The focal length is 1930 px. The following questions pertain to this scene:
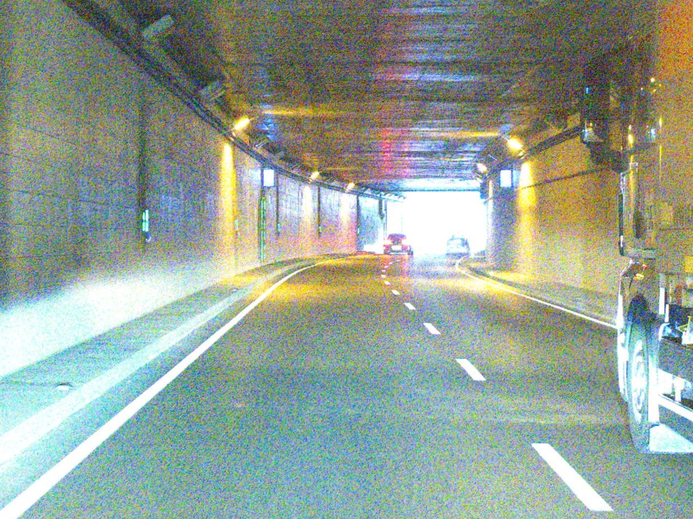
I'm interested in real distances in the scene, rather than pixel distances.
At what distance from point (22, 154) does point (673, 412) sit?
6815 millimetres

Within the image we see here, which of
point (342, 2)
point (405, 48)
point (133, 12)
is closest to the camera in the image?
point (133, 12)

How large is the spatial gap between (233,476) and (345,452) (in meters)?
1.49

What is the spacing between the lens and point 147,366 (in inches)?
770

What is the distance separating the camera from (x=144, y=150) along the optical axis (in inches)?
1029

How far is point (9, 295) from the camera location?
16.1m

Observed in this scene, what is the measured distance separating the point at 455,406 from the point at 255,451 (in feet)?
12.0

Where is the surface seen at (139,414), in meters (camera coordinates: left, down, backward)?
(1.65, 1.23, -15.41)

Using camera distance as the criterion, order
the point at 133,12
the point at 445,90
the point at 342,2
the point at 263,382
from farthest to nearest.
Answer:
the point at 445,90
the point at 342,2
the point at 133,12
the point at 263,382

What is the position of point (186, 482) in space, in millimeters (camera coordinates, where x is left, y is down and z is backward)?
(953, 1314, -11461)

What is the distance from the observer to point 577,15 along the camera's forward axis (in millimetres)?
28023

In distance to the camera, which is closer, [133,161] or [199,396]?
[199,396]

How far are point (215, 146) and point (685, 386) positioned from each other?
27.7 m

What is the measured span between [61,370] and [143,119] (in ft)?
29.7

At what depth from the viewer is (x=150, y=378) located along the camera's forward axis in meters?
19.0

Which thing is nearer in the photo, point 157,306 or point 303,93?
point 157,306

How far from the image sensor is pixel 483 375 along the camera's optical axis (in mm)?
20067

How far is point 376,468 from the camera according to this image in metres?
12.3

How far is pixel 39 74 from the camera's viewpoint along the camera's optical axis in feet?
57.9

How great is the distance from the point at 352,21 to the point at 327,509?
62.5ft

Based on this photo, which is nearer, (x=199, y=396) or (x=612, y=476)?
(x=612, y=476)

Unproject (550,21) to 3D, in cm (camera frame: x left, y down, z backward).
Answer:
(-305, -355, -2891)

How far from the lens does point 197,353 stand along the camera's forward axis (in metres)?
22.5
